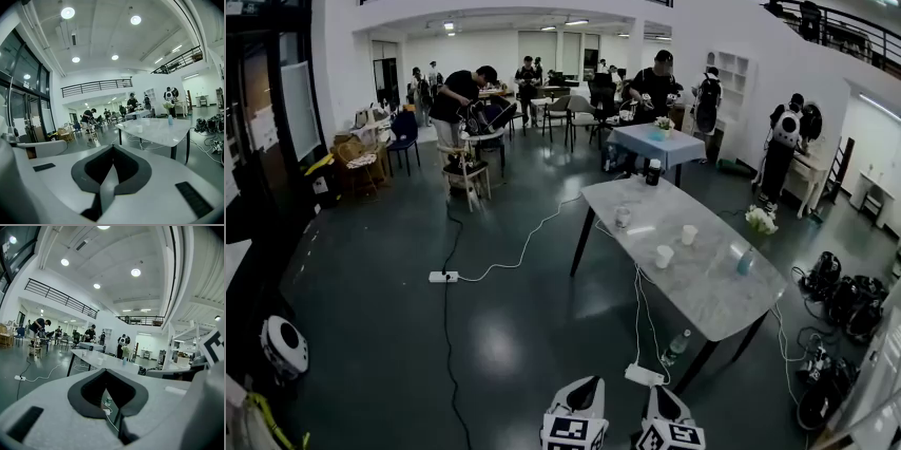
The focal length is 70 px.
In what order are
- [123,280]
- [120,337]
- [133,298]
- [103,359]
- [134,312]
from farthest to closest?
[134,312] → [133,298] → [123,280] → [120,337] → [103,359]

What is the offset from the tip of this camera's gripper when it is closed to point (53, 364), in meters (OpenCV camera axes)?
(-1.715, 0.767, 1.380)

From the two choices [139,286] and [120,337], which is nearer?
[120,337]

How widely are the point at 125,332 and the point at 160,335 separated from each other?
3.46 metres

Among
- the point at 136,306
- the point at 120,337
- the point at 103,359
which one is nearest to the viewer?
the point at 103,359

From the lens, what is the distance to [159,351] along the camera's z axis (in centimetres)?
516.7

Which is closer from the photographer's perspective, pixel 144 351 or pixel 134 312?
pixel 144 351

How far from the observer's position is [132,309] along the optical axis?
342.11 inches

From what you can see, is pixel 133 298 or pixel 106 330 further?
pixel 133 298

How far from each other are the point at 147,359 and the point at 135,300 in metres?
6.47

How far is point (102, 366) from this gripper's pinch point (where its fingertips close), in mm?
724

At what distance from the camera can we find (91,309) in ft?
18.79

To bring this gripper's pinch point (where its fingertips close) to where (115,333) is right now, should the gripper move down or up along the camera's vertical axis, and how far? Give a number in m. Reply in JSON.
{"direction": "up", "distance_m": 0.360}

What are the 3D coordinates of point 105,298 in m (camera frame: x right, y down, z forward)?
(-0.726, -4.584, 6.910)

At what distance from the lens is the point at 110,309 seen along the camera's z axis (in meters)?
8.20

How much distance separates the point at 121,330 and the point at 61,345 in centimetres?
456.6

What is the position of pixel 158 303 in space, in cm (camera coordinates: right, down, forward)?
(542.2, -387.9, 631.1)

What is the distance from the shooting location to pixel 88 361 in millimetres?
823

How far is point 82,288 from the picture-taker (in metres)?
4.48

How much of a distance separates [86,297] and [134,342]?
5.62 m

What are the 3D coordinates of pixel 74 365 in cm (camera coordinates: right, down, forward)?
(-123.8, 94.3, 195.9)

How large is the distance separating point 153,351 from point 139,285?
598.4 cm

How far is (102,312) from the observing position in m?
5.90

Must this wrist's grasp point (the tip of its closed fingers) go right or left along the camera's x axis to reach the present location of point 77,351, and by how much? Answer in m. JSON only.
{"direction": "left", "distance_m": 0.628}

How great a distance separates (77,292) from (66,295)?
3.886ft

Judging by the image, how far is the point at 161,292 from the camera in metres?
4.53

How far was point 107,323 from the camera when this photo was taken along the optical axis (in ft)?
17.59
